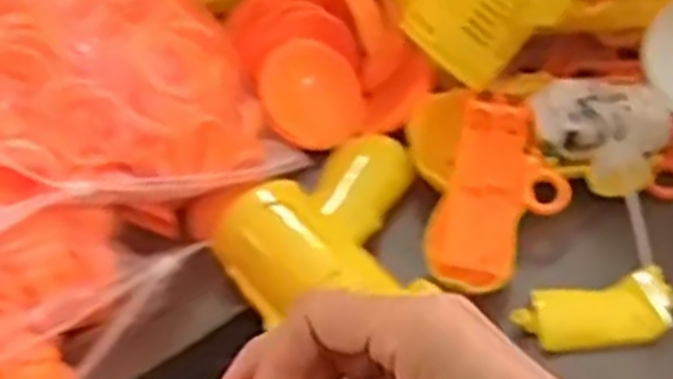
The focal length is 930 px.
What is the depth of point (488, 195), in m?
0.476
